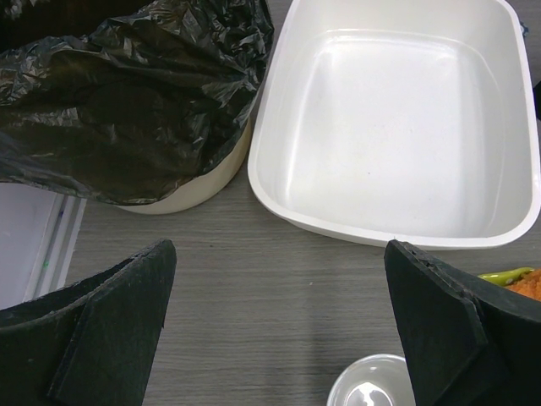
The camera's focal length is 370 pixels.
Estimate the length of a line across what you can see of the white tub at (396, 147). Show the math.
Physical span ≈ 27.7 cm
Opposite edges: (256, 124), (535, 124)
Span in pixels = 535 - 256 = 279 px
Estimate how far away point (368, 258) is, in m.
0.390
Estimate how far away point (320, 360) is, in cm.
34.8
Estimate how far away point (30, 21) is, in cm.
34.5
